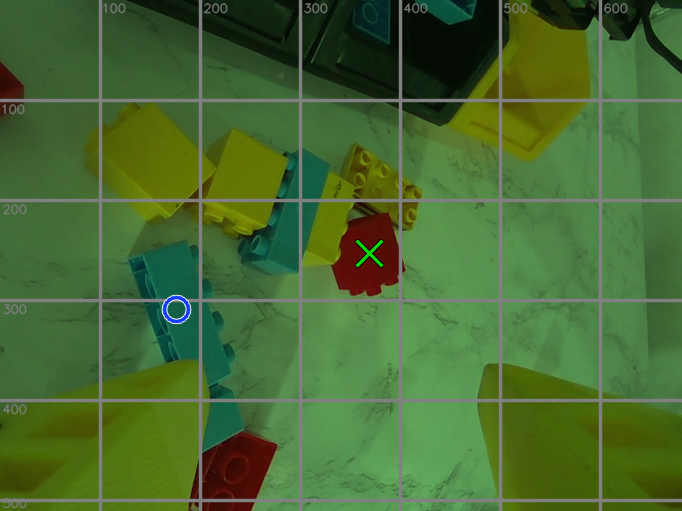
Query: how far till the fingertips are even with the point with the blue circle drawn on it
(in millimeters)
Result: 70mm.
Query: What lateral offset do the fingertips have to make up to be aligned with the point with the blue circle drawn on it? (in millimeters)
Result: Left: 70mm.
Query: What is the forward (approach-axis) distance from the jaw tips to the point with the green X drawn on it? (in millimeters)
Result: 141mm.
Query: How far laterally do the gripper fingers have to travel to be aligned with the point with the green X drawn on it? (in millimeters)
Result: Right: 13mm.
